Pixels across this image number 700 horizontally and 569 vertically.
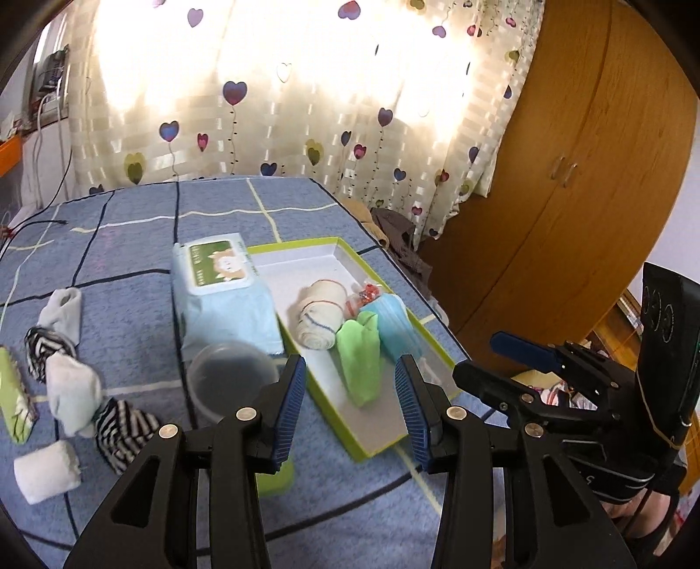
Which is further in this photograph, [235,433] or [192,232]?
[192,232]

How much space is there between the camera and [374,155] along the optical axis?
802 mm

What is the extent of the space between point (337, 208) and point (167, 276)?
0.357 metres

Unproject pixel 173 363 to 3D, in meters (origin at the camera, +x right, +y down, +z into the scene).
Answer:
(-0.173, 0.069, 0.219)

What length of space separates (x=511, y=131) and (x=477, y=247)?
0.493 m

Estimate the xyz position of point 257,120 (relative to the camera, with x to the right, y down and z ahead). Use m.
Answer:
(-0.219, -0.421, 0.527)

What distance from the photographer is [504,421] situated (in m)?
0.282

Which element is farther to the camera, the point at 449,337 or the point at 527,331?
the point at 527,331

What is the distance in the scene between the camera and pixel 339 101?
1.842 feet

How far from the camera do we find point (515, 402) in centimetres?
11.2

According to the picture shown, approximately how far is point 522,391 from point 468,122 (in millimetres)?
937

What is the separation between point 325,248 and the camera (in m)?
0.409

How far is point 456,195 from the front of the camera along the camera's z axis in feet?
2.932

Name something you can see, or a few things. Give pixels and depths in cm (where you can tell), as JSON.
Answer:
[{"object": "clear plastic lid", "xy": [231, 381]}, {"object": "rolled cream sock", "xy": [316, 317], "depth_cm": 26.4}, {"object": "green cloth", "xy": [360, 363], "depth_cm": 26.6}, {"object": "green-rimmed box", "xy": [350, 251], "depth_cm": 39.7}, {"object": "white roll", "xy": [45, 471]}, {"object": "blue face mask", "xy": [398, 326], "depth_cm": 29.2}]

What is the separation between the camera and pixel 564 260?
2.242 ft

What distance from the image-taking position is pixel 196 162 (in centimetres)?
50.6

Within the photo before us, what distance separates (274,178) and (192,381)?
54.1cm

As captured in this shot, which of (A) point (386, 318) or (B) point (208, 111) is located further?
(B) point (208, 111)
